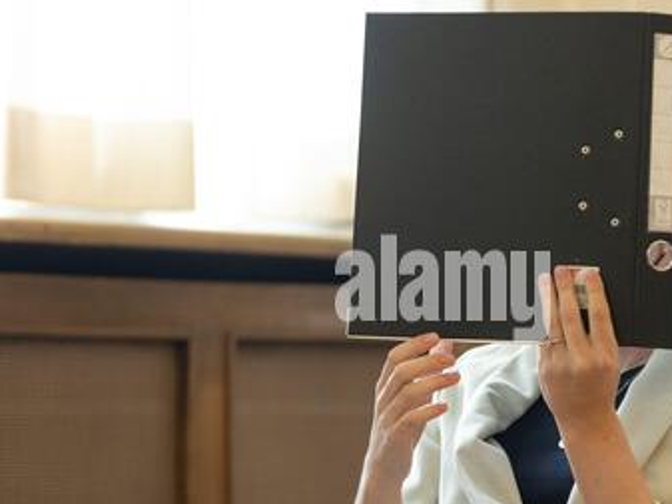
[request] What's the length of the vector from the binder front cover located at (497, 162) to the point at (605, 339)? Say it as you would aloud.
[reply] twenty-one centimetres
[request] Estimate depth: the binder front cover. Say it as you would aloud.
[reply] two hundred fourteen centimetres
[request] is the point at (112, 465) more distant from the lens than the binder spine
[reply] yes
